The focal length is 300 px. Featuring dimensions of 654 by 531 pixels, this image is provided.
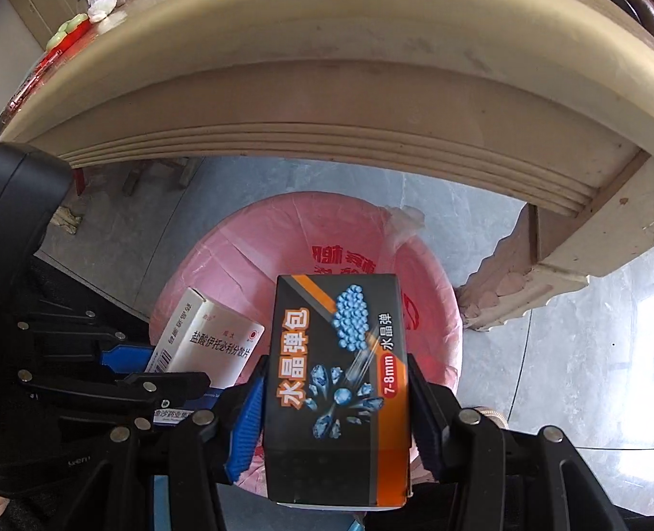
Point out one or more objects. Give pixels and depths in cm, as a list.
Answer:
- black-orange gel-bead box (340, 385): 9.5 cm

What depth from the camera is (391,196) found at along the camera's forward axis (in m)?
0.556

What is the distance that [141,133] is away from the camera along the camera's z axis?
0.172 m

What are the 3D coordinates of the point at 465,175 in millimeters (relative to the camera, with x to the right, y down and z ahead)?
(75, -50, 142)

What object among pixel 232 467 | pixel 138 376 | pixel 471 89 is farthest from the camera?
pixel 138 376

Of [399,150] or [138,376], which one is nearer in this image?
[138,376]

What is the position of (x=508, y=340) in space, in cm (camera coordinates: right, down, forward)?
(31.0, 12.3, 42.2)

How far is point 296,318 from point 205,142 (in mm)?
142

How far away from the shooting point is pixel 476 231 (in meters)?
0.503

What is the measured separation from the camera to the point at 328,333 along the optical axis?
0.107 metres

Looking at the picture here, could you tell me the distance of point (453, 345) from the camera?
189mm

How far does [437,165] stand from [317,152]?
6.9 cm

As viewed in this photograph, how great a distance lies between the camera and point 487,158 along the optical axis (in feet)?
0.407

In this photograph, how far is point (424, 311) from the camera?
245 mm

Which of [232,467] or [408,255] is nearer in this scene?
[232,467]

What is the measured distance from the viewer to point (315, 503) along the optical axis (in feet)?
0.253

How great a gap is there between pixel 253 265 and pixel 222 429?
254 mm

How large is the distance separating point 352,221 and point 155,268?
0.539 metres
